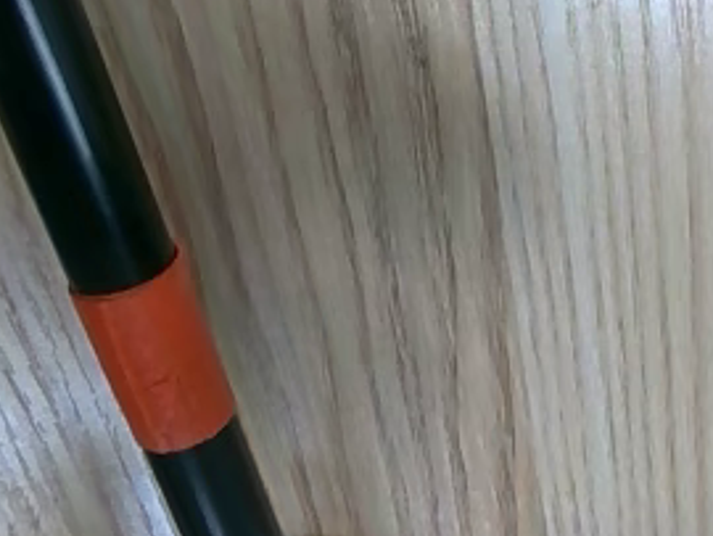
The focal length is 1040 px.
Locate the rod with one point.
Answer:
[64, 201]

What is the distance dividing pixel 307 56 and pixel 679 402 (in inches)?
3.55

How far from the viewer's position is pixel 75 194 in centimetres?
10.5

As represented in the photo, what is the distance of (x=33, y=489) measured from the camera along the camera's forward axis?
0.505ft

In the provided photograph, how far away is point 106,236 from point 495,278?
0.06 meters

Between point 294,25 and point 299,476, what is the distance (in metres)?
0.07

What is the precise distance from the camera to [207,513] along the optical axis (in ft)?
0.41

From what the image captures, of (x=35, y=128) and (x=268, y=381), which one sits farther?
(x=268, y=381)

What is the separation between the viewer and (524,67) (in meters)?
0.14

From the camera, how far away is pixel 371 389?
0.16 metres

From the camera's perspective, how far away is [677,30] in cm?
13.7

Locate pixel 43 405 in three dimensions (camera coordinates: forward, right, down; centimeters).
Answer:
(14.7, -4.3, 1.9)

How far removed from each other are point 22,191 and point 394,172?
47 millimetres

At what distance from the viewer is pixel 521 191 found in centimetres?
14.5

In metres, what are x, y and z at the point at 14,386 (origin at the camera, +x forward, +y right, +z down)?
(0.144, -0.047, 0.016)

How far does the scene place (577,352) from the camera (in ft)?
0.53

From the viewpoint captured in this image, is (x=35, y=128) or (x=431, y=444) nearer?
(x=35, y=128)
